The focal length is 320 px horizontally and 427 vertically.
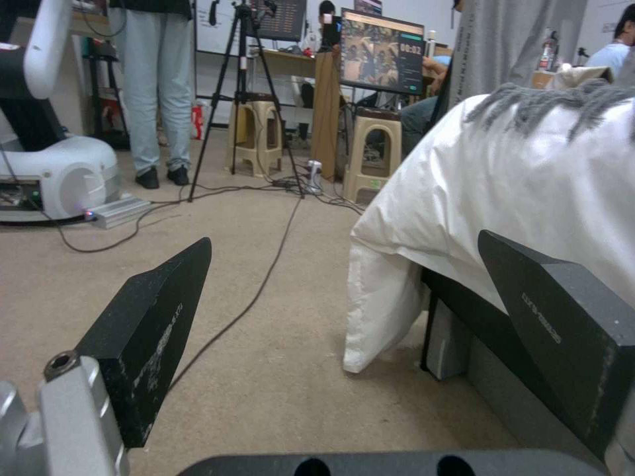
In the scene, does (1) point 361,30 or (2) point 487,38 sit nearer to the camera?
(2) point 487,38

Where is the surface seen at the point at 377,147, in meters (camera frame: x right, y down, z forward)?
(0.399, -0.470, 2.192)

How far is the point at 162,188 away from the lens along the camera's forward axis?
6.220 feet

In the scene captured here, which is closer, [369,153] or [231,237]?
[231,237]

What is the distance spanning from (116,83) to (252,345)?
2564 millimetres

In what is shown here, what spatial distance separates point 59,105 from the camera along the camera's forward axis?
2.174 metres

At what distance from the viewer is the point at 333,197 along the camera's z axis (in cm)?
209.8

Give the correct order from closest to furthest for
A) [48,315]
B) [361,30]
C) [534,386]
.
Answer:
1. [534,386]
2. [48,315]
3. [361,30]

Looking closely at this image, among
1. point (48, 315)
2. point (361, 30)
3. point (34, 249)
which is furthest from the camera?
point (361, 30)

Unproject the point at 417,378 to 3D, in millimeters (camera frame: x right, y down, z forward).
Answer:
(255, 272, 824)

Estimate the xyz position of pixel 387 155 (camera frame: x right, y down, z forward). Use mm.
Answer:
(448, -404, 2081)

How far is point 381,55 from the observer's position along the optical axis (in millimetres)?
2087

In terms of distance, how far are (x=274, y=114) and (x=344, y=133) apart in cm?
54.6

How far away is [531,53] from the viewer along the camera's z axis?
1.004m

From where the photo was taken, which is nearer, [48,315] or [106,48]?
[48,315]

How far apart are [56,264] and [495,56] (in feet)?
5.015

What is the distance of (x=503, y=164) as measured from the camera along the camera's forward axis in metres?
0.502

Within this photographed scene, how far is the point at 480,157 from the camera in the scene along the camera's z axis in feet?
1.796

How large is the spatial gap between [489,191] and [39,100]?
1675 mm

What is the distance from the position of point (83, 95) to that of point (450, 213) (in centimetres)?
280.7

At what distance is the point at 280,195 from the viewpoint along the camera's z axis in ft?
6.630

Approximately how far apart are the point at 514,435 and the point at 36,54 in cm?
182.6

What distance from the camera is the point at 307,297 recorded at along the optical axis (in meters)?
1.096
